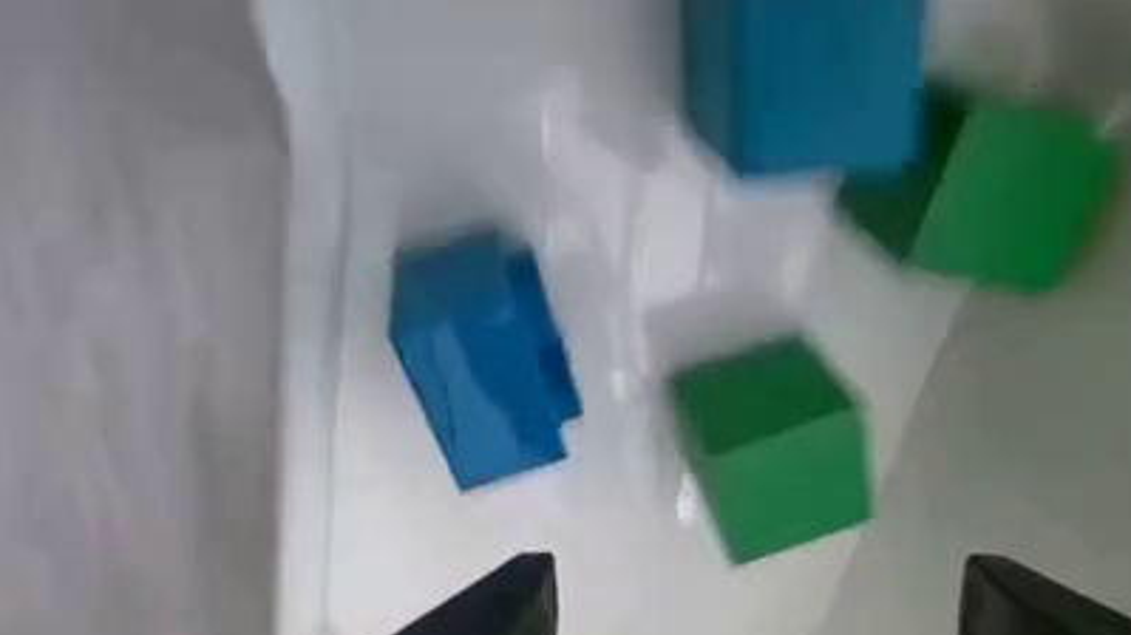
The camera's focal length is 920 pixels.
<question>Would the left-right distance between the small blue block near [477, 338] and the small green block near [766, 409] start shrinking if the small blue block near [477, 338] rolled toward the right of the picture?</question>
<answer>yes</answer>
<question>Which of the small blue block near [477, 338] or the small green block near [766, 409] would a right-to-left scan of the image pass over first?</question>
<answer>the small green block</answer>
